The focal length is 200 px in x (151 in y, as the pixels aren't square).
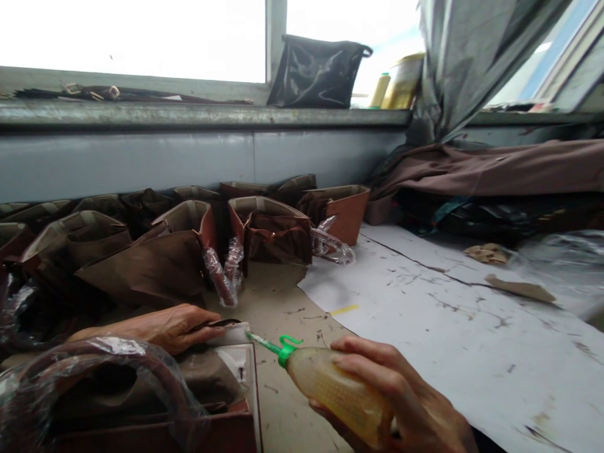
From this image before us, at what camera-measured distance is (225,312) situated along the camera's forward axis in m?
0.373

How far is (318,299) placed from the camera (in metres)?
0.448

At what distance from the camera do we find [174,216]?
0.418 m

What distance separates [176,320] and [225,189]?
64.1cm

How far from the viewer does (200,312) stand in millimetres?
207

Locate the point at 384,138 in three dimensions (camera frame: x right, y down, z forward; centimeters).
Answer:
(39.5, -59.7, 120.3)

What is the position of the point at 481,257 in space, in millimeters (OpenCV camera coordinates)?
(461, 115, 680)

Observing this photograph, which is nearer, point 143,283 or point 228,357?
point 228,357

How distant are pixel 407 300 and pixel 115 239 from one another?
0.609 m

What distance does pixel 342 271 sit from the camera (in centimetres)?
56.1

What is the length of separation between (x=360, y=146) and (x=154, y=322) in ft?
4.151

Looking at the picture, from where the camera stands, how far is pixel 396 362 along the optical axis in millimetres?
163

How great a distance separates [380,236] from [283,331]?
0.584 m

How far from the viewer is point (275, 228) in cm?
48.3

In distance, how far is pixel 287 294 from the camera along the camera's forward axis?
44.8 centimetres

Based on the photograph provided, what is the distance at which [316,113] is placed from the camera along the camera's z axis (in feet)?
2.194

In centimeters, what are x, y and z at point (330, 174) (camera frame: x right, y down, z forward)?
(13.5, -36.5, 114.6)

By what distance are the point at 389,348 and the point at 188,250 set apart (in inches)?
13.94

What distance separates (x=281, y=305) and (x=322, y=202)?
364mm
